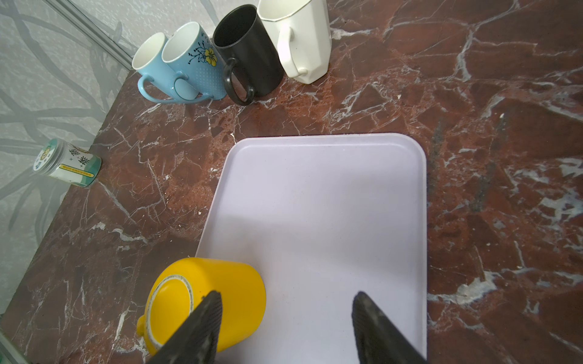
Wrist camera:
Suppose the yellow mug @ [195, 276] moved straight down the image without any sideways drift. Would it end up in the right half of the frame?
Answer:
no
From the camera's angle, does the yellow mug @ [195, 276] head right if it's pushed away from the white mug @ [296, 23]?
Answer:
no
